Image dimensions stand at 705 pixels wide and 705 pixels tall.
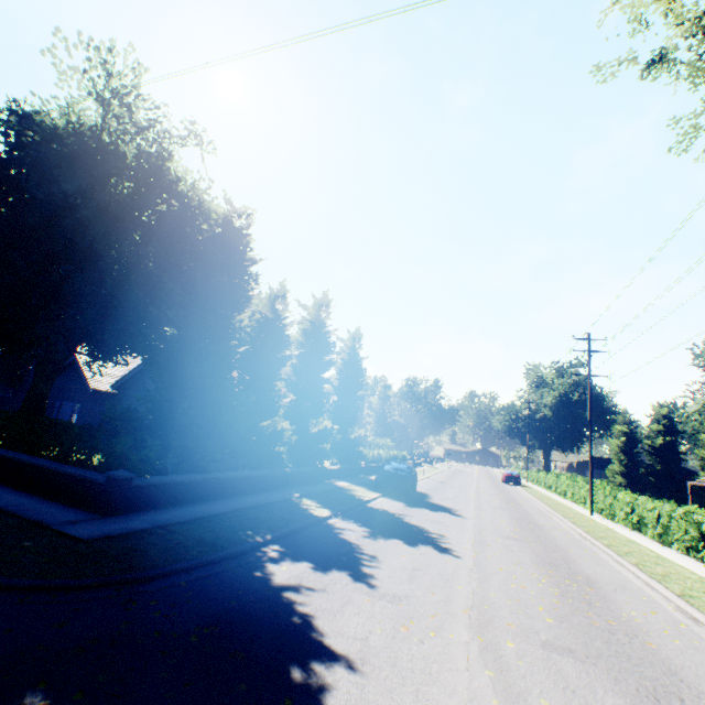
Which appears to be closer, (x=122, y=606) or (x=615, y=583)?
(x=122, y=606)

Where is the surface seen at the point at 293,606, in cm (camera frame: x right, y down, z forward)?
(-89, 382, 530)

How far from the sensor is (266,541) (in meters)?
7.94

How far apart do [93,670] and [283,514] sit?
23.6 ft

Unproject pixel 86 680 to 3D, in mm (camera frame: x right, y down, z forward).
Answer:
(-2491, 3069, 3301)

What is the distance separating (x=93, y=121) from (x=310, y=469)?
17.4 m

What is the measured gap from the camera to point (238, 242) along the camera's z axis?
44.1 feet

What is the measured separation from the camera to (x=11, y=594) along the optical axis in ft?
14.8

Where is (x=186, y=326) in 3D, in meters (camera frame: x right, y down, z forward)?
(-5.56, -0.87, 11.81)

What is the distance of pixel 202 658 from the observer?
384cm

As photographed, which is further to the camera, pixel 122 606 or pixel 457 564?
pixel 457 564

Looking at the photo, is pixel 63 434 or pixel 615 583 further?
pixel 63 434

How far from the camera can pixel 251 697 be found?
11.1 ft

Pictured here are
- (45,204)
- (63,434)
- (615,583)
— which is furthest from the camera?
(45,204)

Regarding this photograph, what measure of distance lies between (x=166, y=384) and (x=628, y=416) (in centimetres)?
6028

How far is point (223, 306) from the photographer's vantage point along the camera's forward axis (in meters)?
12.3

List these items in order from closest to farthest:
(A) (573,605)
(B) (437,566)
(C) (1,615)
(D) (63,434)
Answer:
1. (C) (1,615)
2. (A) (573,605)
3. (B) (437,566)
4. (D) (63,434)

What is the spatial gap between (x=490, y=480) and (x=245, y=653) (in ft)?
150

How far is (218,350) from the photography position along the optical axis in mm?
11906

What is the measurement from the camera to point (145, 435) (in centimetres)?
944

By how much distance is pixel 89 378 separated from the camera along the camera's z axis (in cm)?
2170

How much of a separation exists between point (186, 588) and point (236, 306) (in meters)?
9.40

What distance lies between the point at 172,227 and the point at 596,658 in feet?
62.0
